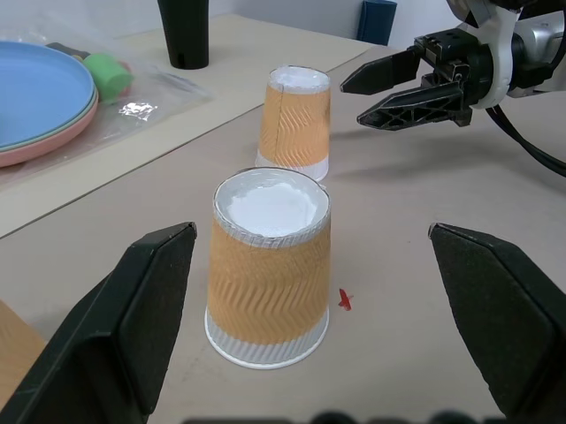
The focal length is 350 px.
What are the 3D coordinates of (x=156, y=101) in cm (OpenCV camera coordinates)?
(-15.2, -13.6, 41.9)

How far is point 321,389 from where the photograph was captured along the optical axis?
0.176 m

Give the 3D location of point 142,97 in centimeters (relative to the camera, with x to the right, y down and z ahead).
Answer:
(-17.1, -14.3, 42.6)

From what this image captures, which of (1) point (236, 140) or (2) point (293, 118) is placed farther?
(1) point (236, 140)

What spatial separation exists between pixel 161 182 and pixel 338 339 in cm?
20.3

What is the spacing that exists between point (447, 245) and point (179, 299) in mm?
72

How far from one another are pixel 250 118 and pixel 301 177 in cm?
26.1

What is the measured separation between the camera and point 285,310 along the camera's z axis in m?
0.171

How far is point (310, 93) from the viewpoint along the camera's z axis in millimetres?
279

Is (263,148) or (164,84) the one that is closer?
(263,148)

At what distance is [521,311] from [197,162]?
30.7cm

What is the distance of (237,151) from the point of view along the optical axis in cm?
35.4

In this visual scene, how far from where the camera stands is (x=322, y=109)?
0.955ft

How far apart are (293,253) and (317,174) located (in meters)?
0.175

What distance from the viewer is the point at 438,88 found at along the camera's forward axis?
0.266 metres

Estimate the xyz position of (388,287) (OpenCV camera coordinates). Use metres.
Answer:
(0.069, 0.048, 0.229)

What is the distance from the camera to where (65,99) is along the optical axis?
37.5cm

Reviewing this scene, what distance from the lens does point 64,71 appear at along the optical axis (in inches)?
15.79

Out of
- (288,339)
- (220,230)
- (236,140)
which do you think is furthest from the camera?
(236,140)

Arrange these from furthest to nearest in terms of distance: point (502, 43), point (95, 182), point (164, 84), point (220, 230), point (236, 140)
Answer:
point (164, 84), point (236, 140), point (95, 182), point (502, 43), point (220, 230)

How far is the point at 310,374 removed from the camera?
0.181 metres

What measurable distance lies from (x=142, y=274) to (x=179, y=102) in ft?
1.295

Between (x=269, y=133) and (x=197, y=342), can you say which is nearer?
(x=197, y=342)
